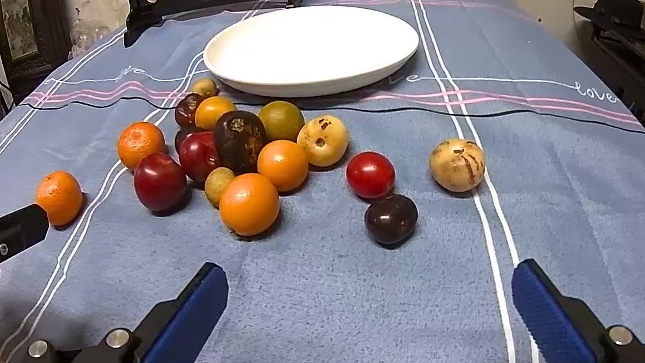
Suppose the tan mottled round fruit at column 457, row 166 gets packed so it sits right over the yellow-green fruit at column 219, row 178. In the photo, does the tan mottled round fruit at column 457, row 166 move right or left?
Left.
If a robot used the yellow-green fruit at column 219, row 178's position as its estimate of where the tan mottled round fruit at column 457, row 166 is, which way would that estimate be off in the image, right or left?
Left.
